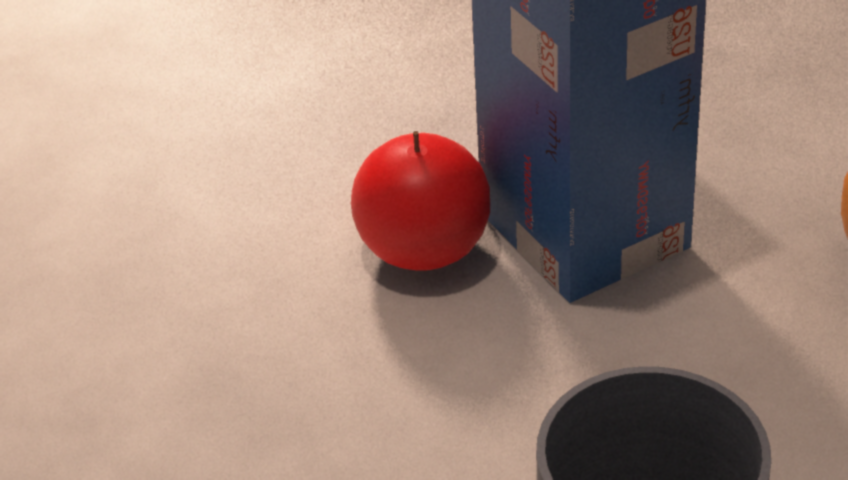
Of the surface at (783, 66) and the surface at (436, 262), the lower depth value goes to the surface at (436, 262).
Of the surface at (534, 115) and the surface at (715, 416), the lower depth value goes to the surface at (715, 416).
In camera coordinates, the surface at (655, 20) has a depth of 69 centimetres.
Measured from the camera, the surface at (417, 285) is 78 centimetres away.
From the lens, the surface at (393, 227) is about 76 centimetres away.
